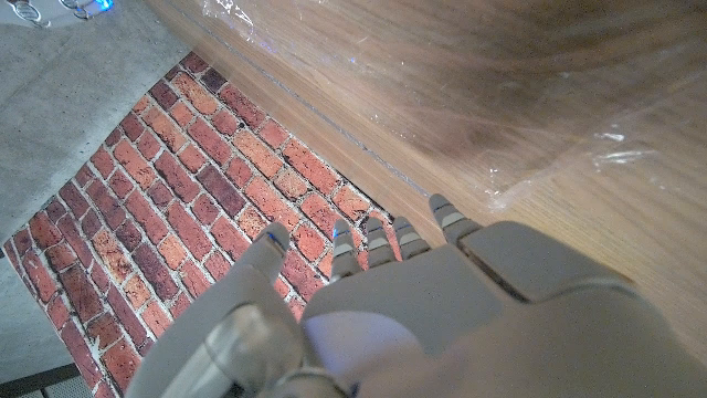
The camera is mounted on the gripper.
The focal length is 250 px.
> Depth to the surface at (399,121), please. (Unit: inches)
9.1 in
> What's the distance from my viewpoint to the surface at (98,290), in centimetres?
70.3 cm
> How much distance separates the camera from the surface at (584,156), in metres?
0.127 m
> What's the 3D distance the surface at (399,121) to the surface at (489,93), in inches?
3.9 in
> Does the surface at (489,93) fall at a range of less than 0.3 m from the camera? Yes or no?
yes
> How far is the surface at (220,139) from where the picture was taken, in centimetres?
73.7 cm
